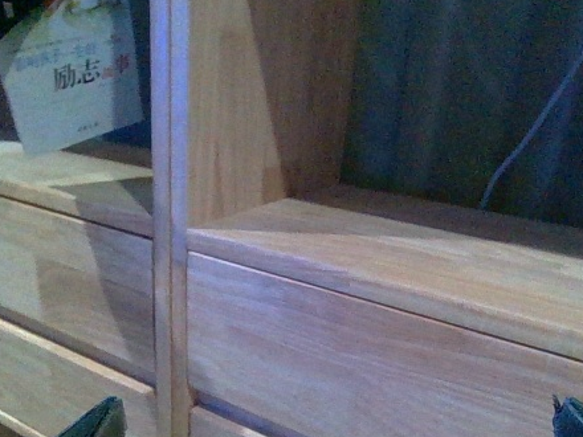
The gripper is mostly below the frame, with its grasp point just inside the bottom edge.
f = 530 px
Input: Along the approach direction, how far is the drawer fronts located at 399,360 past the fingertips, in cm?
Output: about 22.9 centimetres
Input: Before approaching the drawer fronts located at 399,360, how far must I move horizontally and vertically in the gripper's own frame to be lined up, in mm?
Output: right: 68 millimetres; down: 158 millimetres
